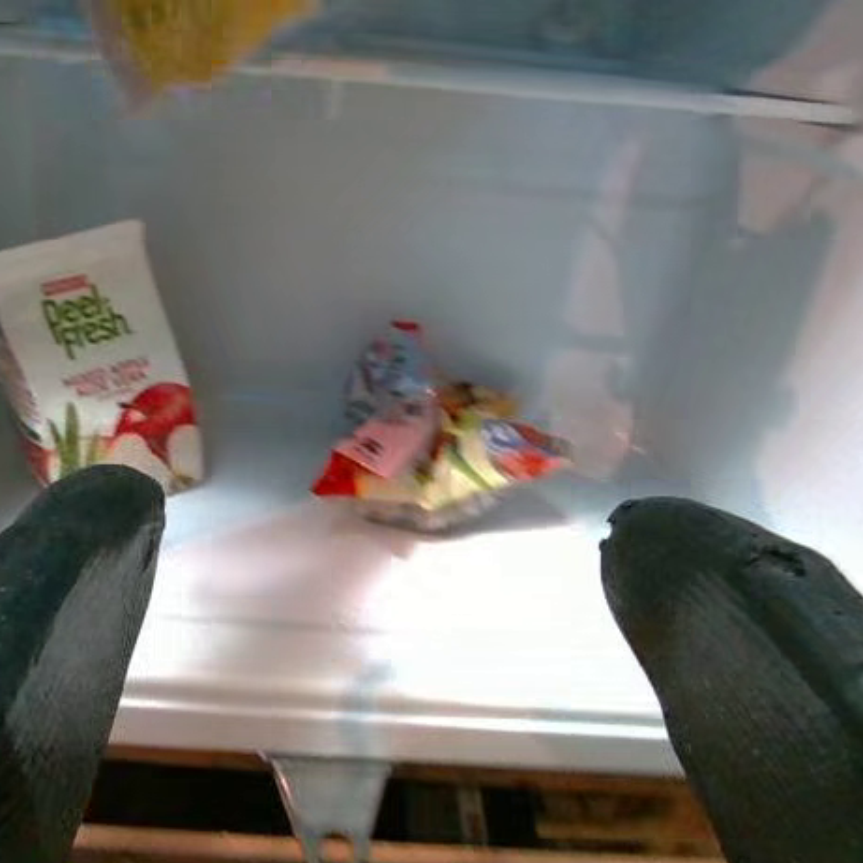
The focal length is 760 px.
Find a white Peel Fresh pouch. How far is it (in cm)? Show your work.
Position in the image: (90, 356)
Edges: (6, 392), (176, 349)
Span in pixels = sqrt((176 - 6)^2 + (392 - 349)^2) = 175 px
Real span: about 7.2 cm
Depth = focal length * real span / span in pixels = 760 * 7.2 / 175 = 31.3 cm
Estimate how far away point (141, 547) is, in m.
0.092
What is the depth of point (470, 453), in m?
0.323
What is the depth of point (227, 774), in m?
0.283
